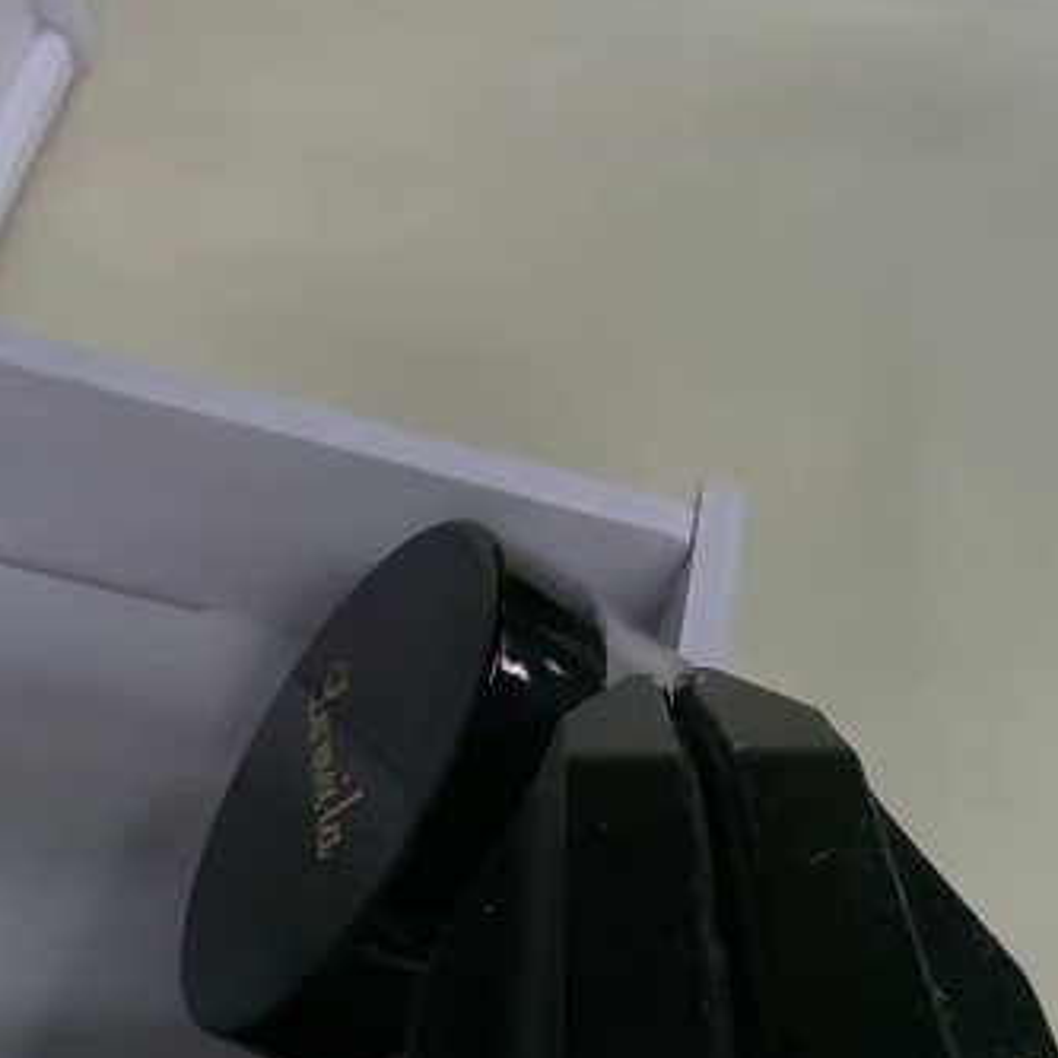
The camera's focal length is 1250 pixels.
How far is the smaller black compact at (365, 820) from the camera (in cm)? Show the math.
Real size: about 4.7 cm
Opposite edges: (239, 1045), (511, 563)
Size in pixels = sqrt((511 - 239)^2 + (1045 - 563)^2) = 553 px
Depth = focal length * real size / size in pixels = 1250 * 4.7 / 553 = 10.6 cm
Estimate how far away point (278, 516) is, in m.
0.149
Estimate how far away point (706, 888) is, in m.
0.065
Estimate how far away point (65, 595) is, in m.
0.169
